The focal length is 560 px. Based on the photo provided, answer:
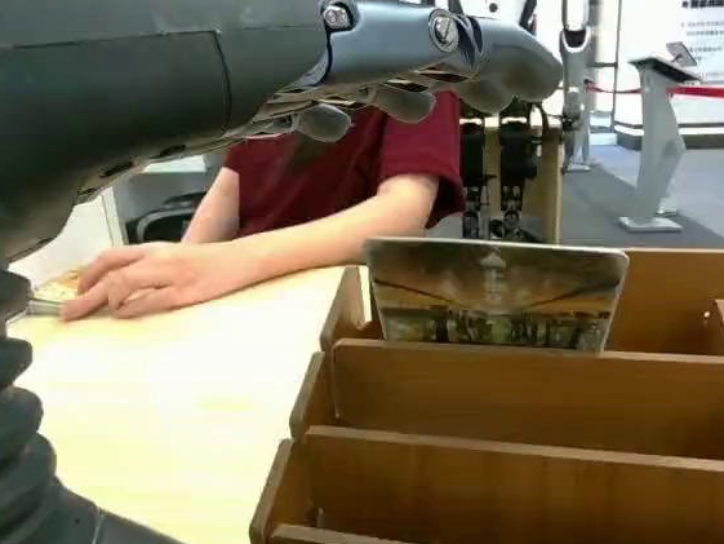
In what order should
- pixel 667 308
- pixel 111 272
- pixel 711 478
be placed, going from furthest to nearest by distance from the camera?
pixel 111 272 → pixel 667 308 → pixel 711 478

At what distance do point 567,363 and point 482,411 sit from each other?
0.026 meters

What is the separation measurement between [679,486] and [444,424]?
58 mm

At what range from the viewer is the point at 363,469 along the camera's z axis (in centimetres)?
13.0

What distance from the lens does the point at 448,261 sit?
12.0 centimetres

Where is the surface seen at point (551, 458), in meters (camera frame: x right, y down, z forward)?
(0.040, 0.039, 0.113)

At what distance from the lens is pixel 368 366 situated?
0.487 feet

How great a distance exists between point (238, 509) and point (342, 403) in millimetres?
134

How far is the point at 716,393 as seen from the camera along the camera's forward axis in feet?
0.392

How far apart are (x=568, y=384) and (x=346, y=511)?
6.2cm

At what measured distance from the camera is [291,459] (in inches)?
5.06

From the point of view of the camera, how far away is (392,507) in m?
0.130

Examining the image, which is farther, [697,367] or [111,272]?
[111,272]

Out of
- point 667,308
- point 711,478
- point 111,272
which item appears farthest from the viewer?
point 111,272

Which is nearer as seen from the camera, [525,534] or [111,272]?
[525,534]

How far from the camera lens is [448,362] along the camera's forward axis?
5.51 inches

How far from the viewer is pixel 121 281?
0.499m

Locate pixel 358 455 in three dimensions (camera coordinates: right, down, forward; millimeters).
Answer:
(-1, 42, 129)

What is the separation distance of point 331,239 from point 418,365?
0.453 m

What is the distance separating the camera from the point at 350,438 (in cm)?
12.9

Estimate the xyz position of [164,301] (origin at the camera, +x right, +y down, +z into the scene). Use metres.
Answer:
(-0.172, 0.026, 0.506)

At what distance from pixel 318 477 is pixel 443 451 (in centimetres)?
3.3
